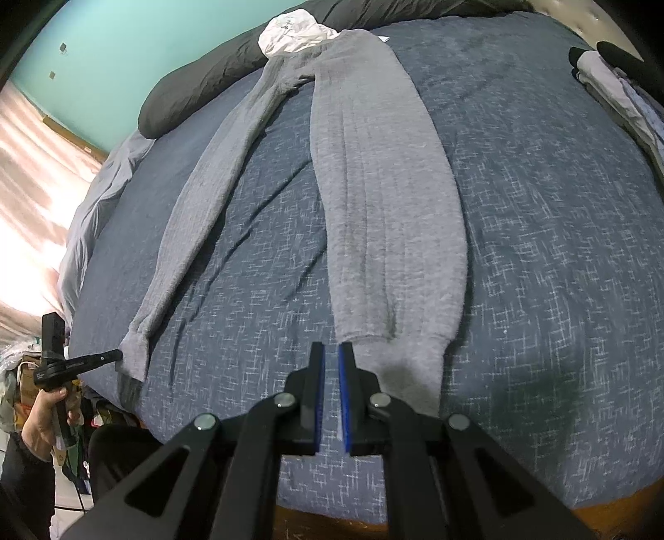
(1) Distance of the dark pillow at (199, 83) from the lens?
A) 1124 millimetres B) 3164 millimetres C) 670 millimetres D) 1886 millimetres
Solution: C
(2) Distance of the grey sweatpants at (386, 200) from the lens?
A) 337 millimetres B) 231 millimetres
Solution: B
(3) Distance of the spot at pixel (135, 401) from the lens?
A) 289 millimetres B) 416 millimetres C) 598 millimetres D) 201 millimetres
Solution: A
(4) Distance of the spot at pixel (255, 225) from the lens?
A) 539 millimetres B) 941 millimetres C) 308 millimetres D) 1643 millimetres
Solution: C
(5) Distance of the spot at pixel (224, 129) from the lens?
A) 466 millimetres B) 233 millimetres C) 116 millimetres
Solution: A
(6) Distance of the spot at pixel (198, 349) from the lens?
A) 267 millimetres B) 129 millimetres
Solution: A
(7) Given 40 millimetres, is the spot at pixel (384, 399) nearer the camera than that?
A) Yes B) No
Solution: B
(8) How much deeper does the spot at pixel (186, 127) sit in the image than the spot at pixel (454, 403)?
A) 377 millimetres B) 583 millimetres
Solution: B
